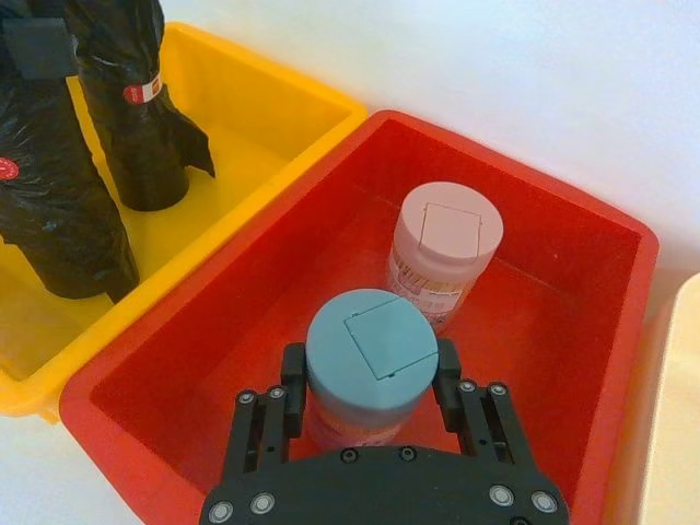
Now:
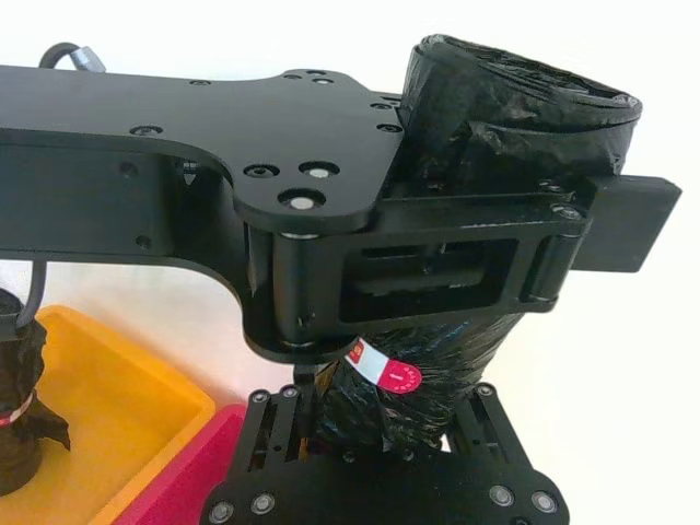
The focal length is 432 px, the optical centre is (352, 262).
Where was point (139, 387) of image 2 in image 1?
[276, 107]
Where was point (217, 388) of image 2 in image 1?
[365, 103]
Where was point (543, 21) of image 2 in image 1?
out of view
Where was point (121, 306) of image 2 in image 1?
[243, 17]
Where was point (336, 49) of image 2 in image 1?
out of view
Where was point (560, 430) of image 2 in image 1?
out of view
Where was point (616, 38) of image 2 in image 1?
out of view
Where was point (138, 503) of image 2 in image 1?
[294, 187]
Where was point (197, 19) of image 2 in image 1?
out of view
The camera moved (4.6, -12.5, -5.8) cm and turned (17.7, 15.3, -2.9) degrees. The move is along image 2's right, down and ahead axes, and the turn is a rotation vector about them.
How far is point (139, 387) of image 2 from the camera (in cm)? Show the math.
Same point in image 1: (276, 107)
Lens distortion: small
With the camera's turn undone = (276, 107) rotated by (-17.7, -15.3, 2.9) degrees = (162, 234)
Parallax in y = 234 − 387 = -153 px
Pixels from centre = 234 − 262 = -28 px
Depth = (focal length × move down − pixels from centre × move ahead) ÷ parallax = (432 × (-12.5) − (-28) × (-5.8)) ÷ (-153) = (-5400 − 162.4) ÷ (-153) = -5562.4 ÷ (-153) = 36.4 cm
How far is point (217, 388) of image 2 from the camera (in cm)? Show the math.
Same point in image 1: (365, 103)
Lens distortion: small
With the camera's turn undone = (365, 103) rotated by (-17.7, -15.3, 2.9) degrees = (254, 240)
Parallax in y = 240 − 388 = -148 px
Pixels from centre = 240 − 262 = -22 px
Depth = (focal length × move down − pixels from centre × move ahead) ÷ parallax = (432 × (-12.5) − (-22) × (-5.8)) ÷ (-148) = (-5400 − 127.6) ÷ (-148) = -5527.6 ÷ (-148) = 37.3 cm
